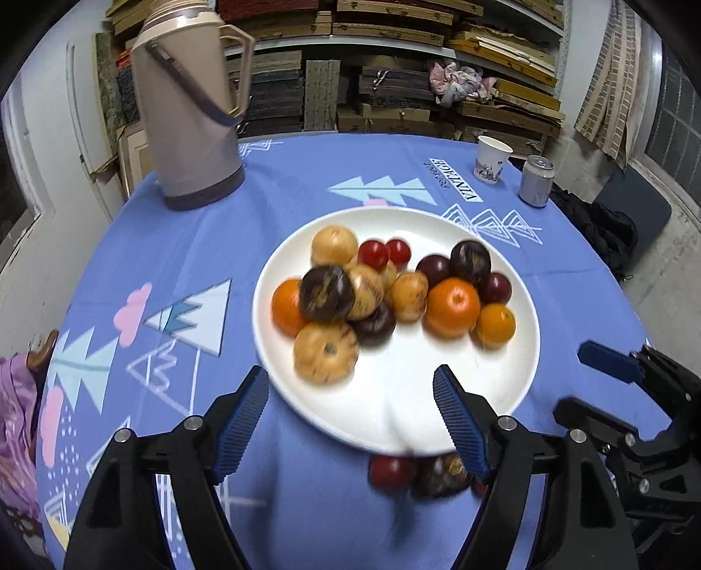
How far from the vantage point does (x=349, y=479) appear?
159mm

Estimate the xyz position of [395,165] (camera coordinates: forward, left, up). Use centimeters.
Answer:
(46.0, -8.3, 25.1)

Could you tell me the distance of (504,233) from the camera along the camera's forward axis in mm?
345

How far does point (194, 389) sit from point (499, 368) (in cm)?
26.4

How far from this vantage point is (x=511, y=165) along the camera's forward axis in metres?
0.528

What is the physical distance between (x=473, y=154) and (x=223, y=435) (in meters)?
0.707

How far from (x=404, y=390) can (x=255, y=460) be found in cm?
12.7

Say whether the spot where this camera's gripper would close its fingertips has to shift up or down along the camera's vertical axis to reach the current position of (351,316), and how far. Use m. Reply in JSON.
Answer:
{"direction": "up", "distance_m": 0.022}

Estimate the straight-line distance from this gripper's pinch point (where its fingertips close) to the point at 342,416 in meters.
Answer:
0.064

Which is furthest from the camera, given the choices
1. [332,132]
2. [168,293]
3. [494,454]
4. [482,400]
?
[332,132]

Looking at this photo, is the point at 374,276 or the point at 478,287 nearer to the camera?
the point at 374,276

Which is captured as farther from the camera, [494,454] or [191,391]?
[191,391]

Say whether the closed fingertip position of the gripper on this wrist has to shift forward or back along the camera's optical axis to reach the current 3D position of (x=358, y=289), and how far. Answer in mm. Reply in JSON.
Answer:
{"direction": "forward", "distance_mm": 58}

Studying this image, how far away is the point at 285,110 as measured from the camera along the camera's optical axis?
1.062 m

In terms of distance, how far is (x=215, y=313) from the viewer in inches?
9.57

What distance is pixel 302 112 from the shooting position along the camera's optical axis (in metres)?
1.095

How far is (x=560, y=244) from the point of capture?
344mm

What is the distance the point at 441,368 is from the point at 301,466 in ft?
0.424

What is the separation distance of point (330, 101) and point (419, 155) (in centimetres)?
90.8

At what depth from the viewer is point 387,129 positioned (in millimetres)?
1159

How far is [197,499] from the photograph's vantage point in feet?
0.141

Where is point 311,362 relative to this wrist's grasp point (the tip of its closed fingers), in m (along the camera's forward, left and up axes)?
(0.048, 0.027, -0.009)

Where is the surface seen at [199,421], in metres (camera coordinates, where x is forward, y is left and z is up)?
(0.071, 0.050, -0.040)

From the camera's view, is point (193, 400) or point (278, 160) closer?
point (193, 400)

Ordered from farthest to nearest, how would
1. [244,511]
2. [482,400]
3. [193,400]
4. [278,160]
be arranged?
1. [278,160]
2. [193,400]
3. [244,511]
4. [482,400]

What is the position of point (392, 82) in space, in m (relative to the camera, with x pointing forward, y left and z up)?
(0.982, -0.199, 1.041)

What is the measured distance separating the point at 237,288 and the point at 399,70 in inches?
52.01
